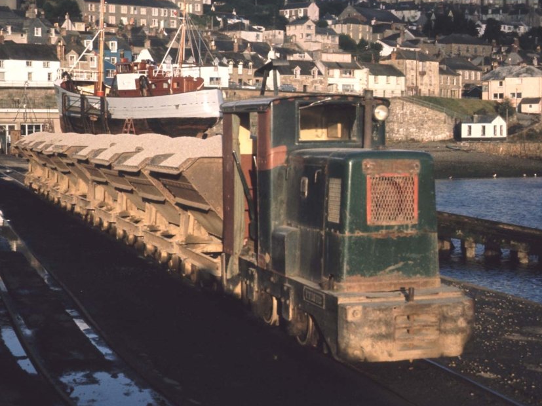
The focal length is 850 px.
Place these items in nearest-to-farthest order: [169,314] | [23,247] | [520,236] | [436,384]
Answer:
[436,384] < [169,314] < [23,247] < [520,236]

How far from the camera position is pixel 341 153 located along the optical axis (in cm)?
1037

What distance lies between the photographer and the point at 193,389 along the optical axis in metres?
9.67

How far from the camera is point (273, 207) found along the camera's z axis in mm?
11584

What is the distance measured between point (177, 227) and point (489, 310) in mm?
6536

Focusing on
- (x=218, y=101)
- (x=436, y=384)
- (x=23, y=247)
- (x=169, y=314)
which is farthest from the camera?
(x=218, y=101)

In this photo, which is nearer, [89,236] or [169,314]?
[169,314]

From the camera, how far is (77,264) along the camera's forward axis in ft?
59.2

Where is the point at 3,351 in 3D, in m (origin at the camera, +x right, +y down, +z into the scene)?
(-3.53, 1.97, 11.09)

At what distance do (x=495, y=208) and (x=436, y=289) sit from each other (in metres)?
44.3

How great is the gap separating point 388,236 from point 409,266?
473mm

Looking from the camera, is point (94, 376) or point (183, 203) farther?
point (183, 203)

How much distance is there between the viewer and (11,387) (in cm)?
962

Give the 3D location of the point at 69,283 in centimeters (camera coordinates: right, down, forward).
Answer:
(-380, 152, 1584)

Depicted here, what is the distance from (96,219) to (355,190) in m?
15.4

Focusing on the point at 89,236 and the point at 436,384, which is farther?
the point at 89,236

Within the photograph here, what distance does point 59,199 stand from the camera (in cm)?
2946

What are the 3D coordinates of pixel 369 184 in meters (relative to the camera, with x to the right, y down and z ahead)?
(1.18, -0.22, 10.16)

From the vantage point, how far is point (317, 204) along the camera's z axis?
10.7 m

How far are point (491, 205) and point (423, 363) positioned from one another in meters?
45.6

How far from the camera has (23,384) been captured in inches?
385

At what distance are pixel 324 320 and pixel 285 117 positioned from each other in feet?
9.52

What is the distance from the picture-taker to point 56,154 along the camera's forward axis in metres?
27.2
